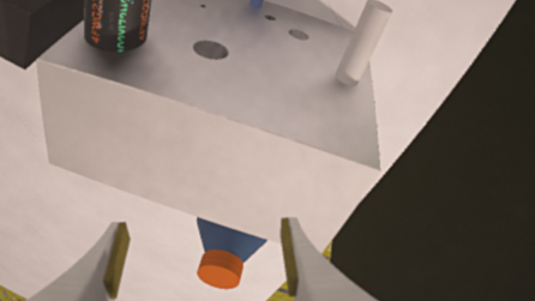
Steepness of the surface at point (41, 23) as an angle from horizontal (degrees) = 90
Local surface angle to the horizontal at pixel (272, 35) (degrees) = 90
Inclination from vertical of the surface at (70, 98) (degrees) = 90
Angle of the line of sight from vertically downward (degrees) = 42
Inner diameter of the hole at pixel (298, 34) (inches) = 0.5
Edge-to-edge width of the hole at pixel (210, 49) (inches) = 0.8
